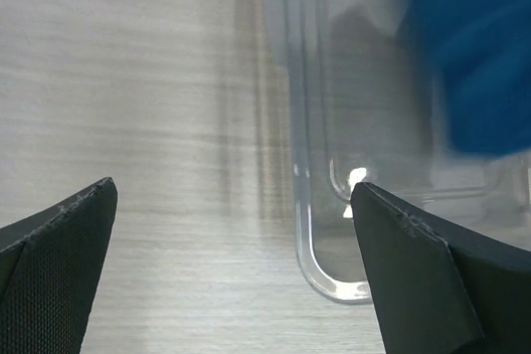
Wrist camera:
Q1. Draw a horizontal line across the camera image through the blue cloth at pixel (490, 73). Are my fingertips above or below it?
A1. Below

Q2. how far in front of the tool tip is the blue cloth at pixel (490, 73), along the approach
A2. About 6 inches

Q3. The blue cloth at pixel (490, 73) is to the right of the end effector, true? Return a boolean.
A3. True

